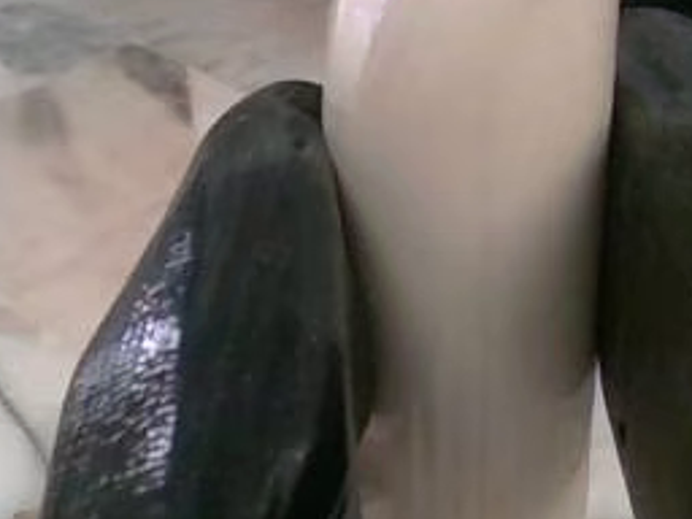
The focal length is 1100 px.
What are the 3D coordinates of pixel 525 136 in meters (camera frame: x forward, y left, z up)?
(0.070, -0.012, 0.008)

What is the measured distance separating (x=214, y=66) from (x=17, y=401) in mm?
588

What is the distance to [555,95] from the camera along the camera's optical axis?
6.9cm

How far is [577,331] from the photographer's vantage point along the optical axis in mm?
85

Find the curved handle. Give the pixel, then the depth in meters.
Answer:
(479, 177), 0.072 meters

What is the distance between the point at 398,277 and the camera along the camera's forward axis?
0.079 m

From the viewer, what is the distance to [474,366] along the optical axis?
83 mm

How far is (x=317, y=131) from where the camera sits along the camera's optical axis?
0.078 metres

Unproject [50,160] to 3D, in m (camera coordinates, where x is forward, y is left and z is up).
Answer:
(1.279, 0.348, 0.117)

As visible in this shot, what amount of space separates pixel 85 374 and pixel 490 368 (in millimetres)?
31

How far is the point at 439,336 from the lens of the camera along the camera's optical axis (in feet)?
0.267

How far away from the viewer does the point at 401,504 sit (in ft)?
0.315

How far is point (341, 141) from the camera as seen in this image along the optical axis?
0.248 ft
